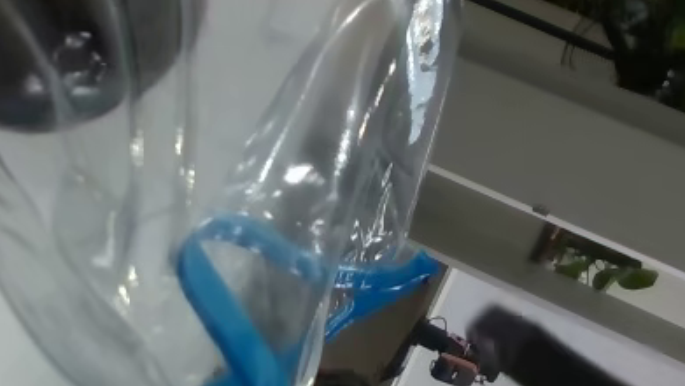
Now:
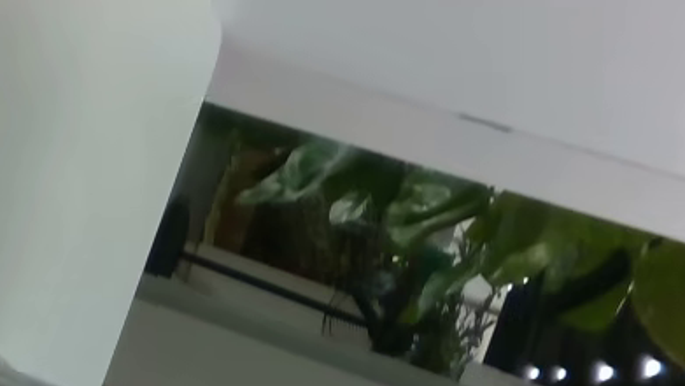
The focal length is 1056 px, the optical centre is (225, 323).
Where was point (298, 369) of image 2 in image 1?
[530, 103]
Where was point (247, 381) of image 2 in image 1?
[472, 115]
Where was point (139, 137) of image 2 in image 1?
out of view
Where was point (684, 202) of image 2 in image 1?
out of view
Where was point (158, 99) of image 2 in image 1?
out of view
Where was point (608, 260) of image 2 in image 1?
out of view
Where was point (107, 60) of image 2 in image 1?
out of view
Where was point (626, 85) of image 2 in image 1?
out of view
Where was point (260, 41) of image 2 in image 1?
out of view
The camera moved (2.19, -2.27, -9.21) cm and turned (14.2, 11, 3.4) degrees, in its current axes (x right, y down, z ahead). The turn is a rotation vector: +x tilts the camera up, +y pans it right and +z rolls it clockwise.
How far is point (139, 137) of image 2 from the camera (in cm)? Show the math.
Match in image 1: out of view, so can't triangulate
Depth by eye ≈ 75.9 cm
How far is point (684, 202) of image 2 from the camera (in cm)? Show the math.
Match in image 1: out of view, so can't triangulate
Depth by eye ≈ 101.1 cm
